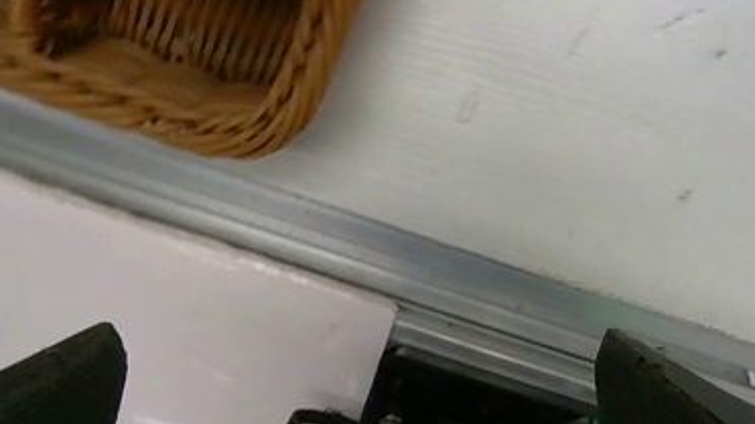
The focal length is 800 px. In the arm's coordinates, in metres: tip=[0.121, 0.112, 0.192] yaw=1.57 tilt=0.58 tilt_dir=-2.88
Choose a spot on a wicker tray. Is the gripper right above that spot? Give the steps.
Wicker tray: at (212, 65)
Spot straight below the gripper: (452, 153)
Error right in the picture ≈ -0.095 m
Error up in the picture ≈ 0.034 m
Picture right, in the arm's axes = (cos(yaw), sin(yaw)) = (cos(1.57), sin(1.57)) = (0.001, 1.000)
Picture up, in the arm's axes = (-sin(yaw), cos(yaw)) = (-1.000, 0.001)
Move = error right · picture right + error up · picture up = -0.095 · (0.001, 1.000) + 0.034 · (-1.000, 0.001) = (-0.034, -0.095) m
Goal = tip + move = (0.121, 0.112) + (-0.034, -0.095) = (0.087, 0.017) m
Length of the move = √((-0.034)² + (-0.095)²) = 0.101 m
Lined up (within 0.02 m)? 0.101 ≥ 0.02, so no
